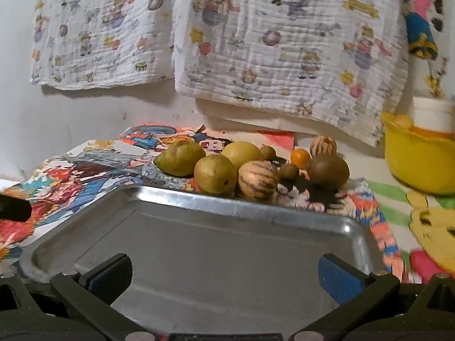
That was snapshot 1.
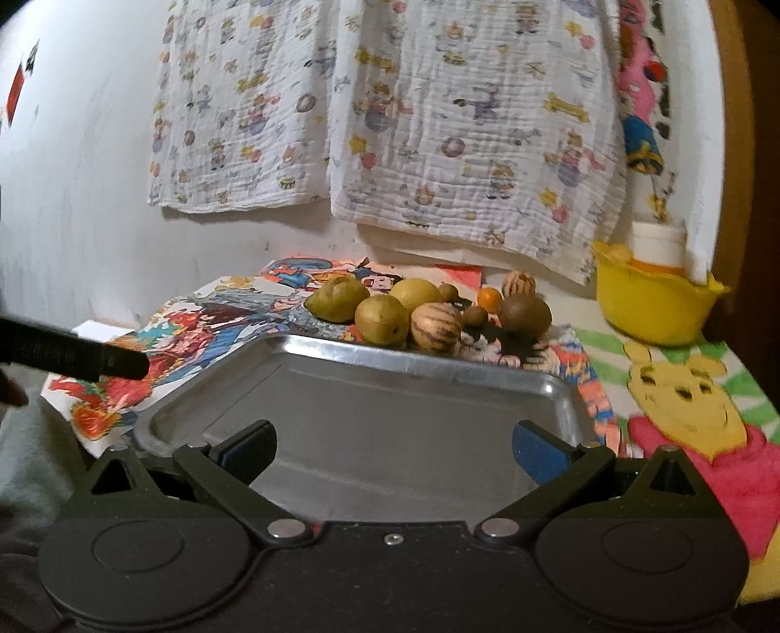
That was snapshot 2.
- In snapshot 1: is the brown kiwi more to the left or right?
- right
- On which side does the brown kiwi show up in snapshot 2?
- right
